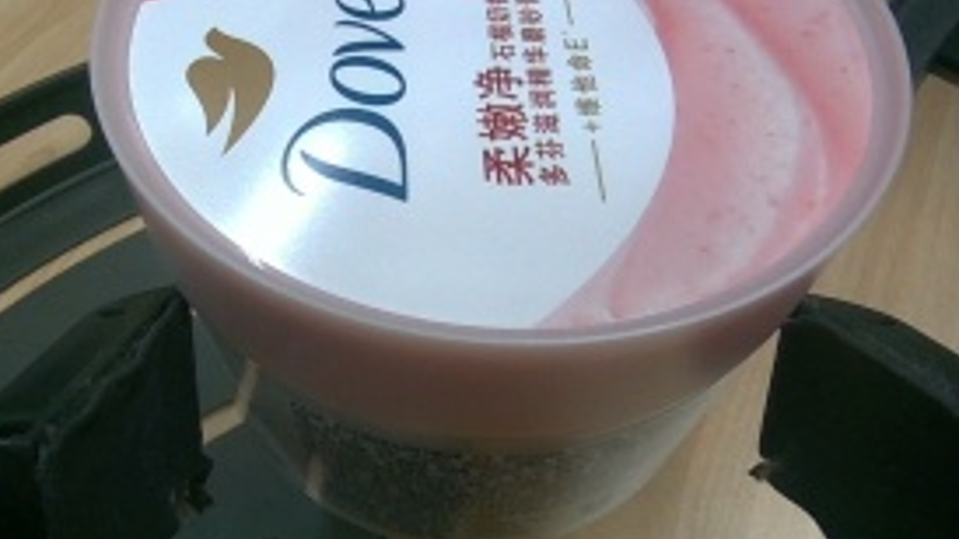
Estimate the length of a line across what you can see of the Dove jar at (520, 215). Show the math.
Actual span ≈ 6.7 cm
Edges: (145, 215), (866, 215)
Apparent span = 866 − 145 = 721 px
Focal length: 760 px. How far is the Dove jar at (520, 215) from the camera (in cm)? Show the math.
Distance from the camera = focal length × actual span ÷ apparent span = 760 × 6.7 ÷ 721 = 7.1 cm
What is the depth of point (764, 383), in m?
0.193
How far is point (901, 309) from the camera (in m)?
0.201
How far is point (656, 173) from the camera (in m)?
0.073
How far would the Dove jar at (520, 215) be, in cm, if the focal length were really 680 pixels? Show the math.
Distance from the camera = focal length × actual span ÷ apparent span = 680 × 6.7 ÷ 721 = 6.3 cm
